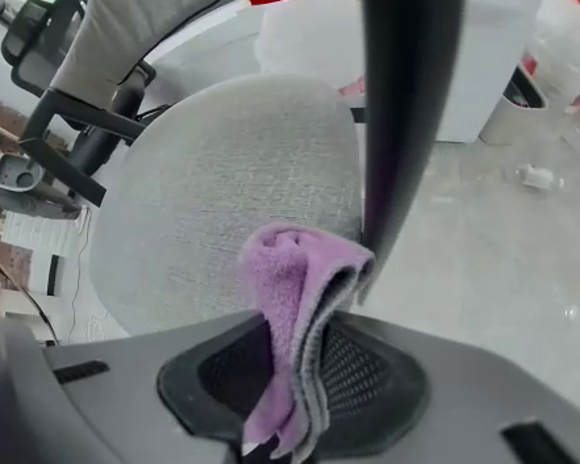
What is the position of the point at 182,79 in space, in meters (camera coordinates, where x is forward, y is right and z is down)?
(0.838, -0.609, -0.833)

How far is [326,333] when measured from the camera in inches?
3.69

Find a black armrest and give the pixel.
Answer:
[404, 55]

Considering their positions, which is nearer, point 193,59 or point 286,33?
point 286,33

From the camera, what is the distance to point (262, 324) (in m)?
0.094

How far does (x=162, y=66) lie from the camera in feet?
2.452

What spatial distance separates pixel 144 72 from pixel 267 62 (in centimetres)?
68.4

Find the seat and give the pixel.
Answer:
(224, 187)

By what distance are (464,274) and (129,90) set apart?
121.0 cm

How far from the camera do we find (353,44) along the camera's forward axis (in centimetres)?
30.2

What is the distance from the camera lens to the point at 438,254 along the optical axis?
0.462 m

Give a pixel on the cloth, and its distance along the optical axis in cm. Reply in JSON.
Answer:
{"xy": [295, 305], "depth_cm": 9.5}

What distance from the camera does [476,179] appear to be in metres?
0.442

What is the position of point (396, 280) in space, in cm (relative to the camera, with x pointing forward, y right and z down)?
(50.1, 29.2, 13.8)

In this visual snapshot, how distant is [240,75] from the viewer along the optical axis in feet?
2.609

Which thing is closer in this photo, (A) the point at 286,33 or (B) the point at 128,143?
(A) the point at 286,33

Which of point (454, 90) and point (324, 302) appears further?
point (454, 90)

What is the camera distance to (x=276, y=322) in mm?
94

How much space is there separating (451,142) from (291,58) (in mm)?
548

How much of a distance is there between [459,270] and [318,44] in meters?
0.646
